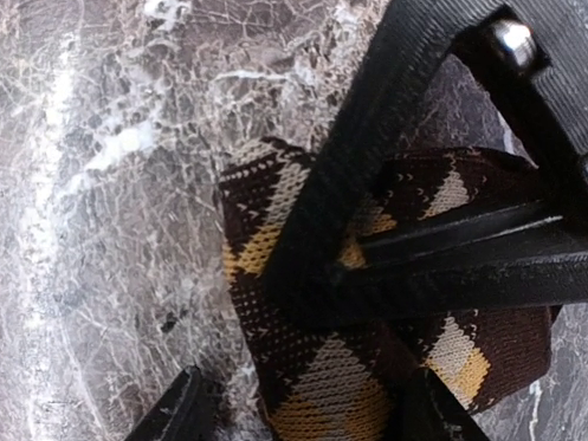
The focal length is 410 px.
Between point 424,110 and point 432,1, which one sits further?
point 424,110

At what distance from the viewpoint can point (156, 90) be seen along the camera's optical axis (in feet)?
0.316

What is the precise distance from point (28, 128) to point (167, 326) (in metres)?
0.062

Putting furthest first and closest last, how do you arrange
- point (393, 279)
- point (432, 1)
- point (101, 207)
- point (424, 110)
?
point (424, 110) → point (101, 207) → point (393, 279) → point (432, 1)

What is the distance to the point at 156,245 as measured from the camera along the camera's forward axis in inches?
3.74

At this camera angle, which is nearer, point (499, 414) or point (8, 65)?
point (8, 65)

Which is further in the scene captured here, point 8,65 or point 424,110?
point 424,110

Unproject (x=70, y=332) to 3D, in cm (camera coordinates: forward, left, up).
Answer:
(8.7, 5.6, -2.7)

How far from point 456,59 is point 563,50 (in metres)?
0.095

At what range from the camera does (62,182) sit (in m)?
0.089

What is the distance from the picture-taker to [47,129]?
0.088 metres

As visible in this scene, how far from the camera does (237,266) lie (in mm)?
85

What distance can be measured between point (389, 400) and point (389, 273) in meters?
0.031

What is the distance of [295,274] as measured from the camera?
75 millimetres

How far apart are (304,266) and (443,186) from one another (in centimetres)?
4.9

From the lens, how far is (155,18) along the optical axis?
9.7 cm

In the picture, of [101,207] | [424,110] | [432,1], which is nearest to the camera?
[432,1]

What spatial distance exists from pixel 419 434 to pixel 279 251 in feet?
0.140

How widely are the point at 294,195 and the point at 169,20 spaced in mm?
64

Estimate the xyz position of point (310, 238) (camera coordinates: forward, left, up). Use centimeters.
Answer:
(7.1, -0.3, -0.3)

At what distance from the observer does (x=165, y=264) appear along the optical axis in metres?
0.095

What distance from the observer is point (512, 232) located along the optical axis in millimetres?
64

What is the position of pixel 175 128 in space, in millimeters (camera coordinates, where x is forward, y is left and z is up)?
(97, 30, 23)
